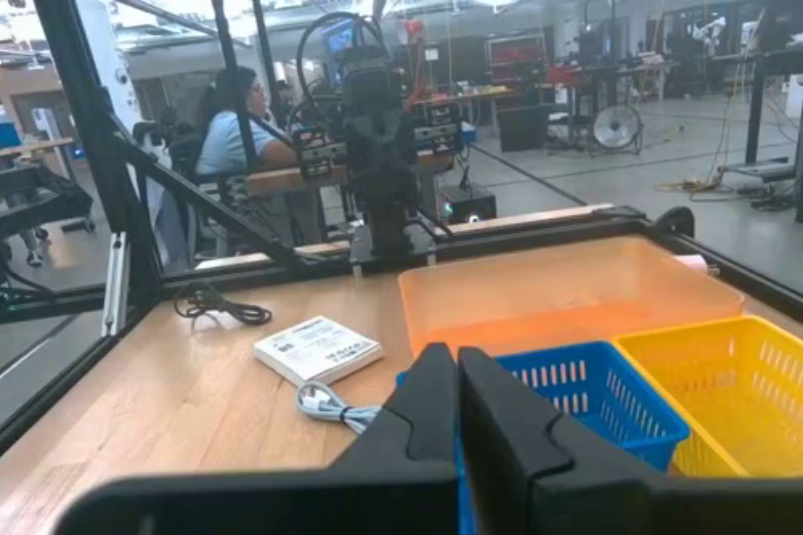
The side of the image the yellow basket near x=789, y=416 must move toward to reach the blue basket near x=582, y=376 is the left.
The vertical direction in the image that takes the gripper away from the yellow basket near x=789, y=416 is up.
